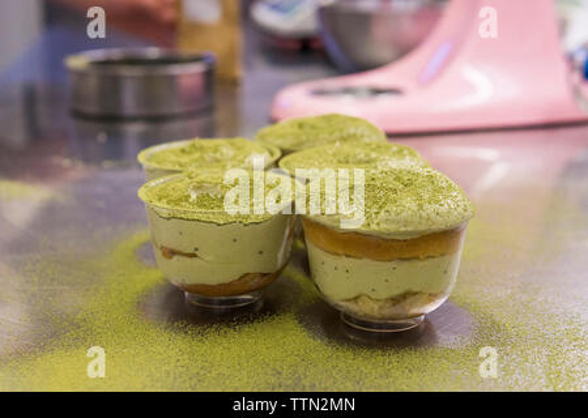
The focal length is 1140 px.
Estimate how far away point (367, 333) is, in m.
0.576
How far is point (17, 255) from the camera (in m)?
0.682
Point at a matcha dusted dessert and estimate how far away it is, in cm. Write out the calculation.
Position in the image: (391, 248)
Edge pixels: (336, 307), (454, 183)
Apparent size = √((454 - 336)² + (307 - 183)²) = 171 px
Real size ≈ 8.3 cm
Depth = focal length · real size / apparent size = 1140 · 8.3 / 171 = 55.3 cm
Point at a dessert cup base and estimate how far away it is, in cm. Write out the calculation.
Position in the image: (382, 323)
Edge pixels: (341, 319), (420, 324)
Apparent size = √((420 - 341)² + (324 - 319)²) = 79 px
Real size ≈ 4.0 cm
Depth = focal length · real size / apparent size = 1140 · 4.0 / 79 = 57.7 cm
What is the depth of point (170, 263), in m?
0.592
